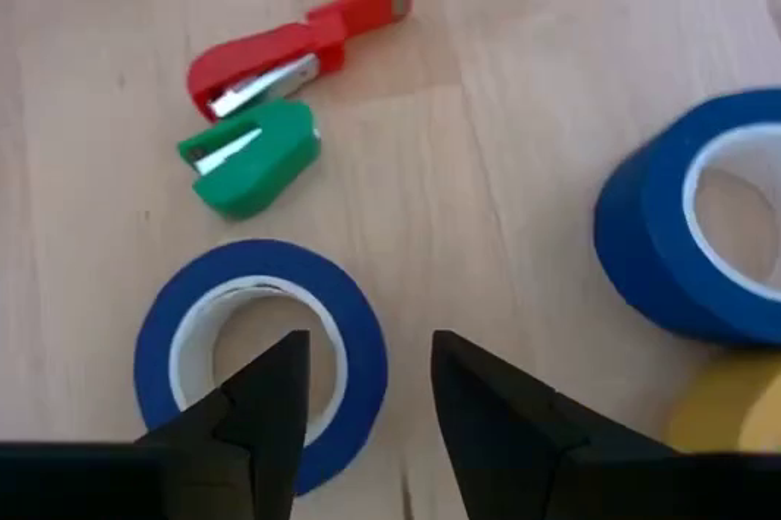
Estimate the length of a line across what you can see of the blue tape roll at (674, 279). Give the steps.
Real size ≈ 5.9 cm
Edges: (692, 110), (692, 336)
Size in the image = 336 - 110 = 226 px
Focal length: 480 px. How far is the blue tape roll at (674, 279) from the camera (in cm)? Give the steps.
Distance from the camera = focal length * real size / size in the image = 480 * 5.9 / 226 = 12.5 cm
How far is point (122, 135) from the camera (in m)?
0.15
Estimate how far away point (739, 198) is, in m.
0.14
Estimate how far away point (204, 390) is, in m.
0.13
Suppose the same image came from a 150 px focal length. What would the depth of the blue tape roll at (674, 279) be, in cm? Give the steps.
Distance from the camera = focal length * real size / size in the image = 150 * 5.9 / 226 = 3.9 cm
